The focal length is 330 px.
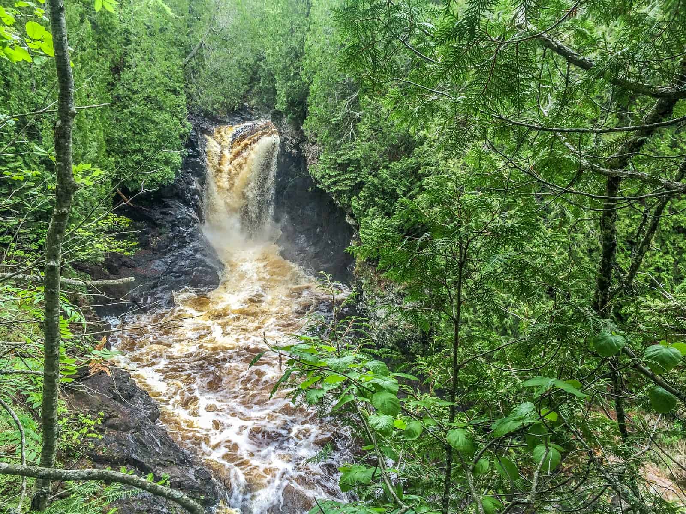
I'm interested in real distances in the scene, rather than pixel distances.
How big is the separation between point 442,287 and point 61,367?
2482 mm

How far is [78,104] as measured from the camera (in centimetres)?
752

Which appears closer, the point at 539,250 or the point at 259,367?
the point at 539,250

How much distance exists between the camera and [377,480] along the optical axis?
2.03 m

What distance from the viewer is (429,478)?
1.91 m

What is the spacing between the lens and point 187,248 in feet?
39.5

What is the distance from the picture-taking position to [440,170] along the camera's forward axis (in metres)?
6.24

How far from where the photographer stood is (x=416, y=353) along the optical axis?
22.3 ft

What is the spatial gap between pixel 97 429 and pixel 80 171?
373cm

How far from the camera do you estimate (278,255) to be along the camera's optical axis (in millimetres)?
13562

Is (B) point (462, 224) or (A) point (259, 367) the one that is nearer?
(B) point (462, 224)

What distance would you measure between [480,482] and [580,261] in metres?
1.40

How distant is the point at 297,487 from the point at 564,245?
15.7 feet

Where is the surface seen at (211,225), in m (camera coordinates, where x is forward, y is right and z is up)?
(13.81, -5.49, 1.33)

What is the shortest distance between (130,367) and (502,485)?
8.31 meters

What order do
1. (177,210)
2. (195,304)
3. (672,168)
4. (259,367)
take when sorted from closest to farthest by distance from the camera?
1. (672,168)
2. (259,367)
3. (195,304)
4. (177,210)

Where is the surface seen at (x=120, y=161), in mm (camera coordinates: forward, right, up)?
(10188, -6824, 2942)

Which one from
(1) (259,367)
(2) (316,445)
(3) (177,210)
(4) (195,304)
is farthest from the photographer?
(3) (177,210)

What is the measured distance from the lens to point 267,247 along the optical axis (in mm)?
14156

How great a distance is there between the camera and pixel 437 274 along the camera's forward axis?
1.87 m

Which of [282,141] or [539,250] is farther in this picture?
[282,141]

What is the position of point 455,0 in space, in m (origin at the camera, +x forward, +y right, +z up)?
(1.55, 0.52, 1.20)

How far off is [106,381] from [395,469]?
5874 mm
